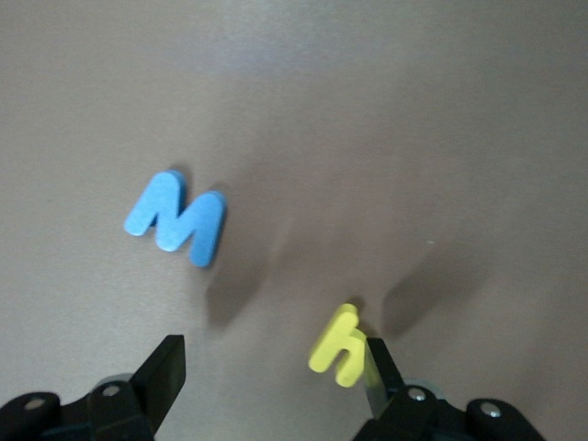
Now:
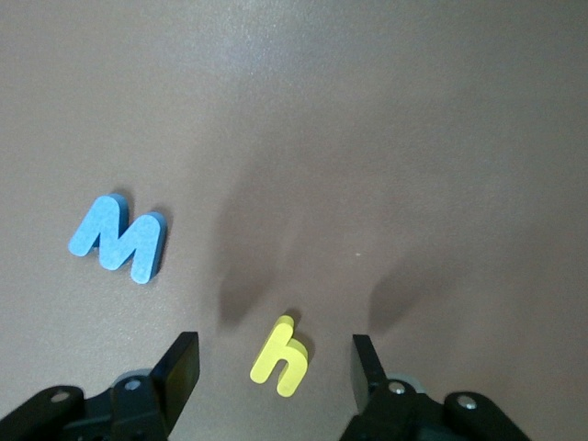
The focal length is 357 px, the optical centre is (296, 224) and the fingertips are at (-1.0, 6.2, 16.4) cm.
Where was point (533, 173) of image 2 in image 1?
out of view
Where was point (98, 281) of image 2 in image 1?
[153, 262]
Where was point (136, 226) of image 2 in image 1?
[196, 205]
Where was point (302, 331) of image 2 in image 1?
[366, 320]
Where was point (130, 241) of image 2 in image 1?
[189, 221]
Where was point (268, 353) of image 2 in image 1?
[330, 342]
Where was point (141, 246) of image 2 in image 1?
[201, 227]
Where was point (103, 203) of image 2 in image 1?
[161, 180]
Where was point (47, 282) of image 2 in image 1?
[100, 262]
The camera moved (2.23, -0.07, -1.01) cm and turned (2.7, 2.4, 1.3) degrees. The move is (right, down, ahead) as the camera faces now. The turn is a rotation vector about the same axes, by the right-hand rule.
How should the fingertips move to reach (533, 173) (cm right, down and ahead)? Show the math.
Match in image 1: out of view, so can't triangulate
Estimated depth ≈ 15.7 cm
Right of the camera = (x − centre x) × depth / focal length = (533 − 296) × 15.7 / 357 = 10.4 cm
Down from the camera = (y − centre y) × depth / focal length = (173 − 224) × 15.7 / 357 = -2.2 cm
Offset = (right, down, depth) − fingertips = (10.4, -2.2, 15.7) − (-1.0, 6.2, 16.4) = (11.4, -8.4, -0.7) cm
Would closing now pinch that exact spot? no
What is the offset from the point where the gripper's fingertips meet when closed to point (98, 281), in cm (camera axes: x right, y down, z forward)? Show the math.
Match in image 1: (153, 262)
Lens distortion: small
Without the rotation = (153, 262) rotated by (-2.7, -2.4, -1.3) degrees = (135, 283)
Parallax in x = 135 − 98 = 37 px
Pixels from centre = 135 − 296 = -161 px
Depth = (focal length × move right − pixels from centre × move ahead) / parallax = (357 × 2.23 − (-161) × (-1.01)) / 37 = (796.11 − 162.61) / 37 = 633.5 / 37 = 17.1 cm
Right of the camera = (x − centre x) × depth / focal length = (98 − 296) × 17.1 / 357 = -9.5 cm
Down from the camera = (y − centre y) × depth / focal length = (281 − 224) × 17.1 / 357 = 2.7 cm
Offset = (right, down, depth) − fingertips = (-9.5, 2.7, 17.1) − (-1.0, 6.2, 16.4) = (-8.5, -3.5, 0.7) cm
Would closing now pinch that exact spot? no
